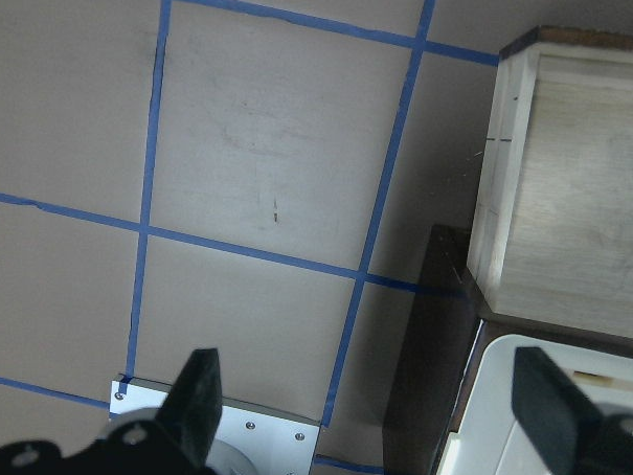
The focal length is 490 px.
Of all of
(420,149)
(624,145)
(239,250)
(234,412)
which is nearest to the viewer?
(624,145)

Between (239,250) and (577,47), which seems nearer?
(577,47)

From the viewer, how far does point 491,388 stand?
301 mm

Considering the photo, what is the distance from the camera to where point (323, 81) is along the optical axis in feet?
1.51

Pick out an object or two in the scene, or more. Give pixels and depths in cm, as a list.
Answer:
- drawer (585, 172): 34.9 cm

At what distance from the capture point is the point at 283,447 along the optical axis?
0.59 metres

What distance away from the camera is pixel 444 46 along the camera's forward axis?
1.448 ft

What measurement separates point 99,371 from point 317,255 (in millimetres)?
305

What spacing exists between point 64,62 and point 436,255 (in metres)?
0.40

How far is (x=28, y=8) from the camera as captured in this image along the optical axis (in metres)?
0.47

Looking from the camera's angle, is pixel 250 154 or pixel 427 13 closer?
pixel 427 13

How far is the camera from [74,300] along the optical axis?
565 mm

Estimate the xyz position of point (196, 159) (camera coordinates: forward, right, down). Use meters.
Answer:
(0.499, -0.122, -0.079)

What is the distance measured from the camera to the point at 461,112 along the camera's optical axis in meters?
0.46

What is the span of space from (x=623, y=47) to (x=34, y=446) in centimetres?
32.4

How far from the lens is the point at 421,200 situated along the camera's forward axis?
19.22 inches

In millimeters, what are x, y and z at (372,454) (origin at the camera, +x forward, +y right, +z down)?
(591, 68, 262)

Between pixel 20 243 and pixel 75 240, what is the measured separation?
65 millimetres
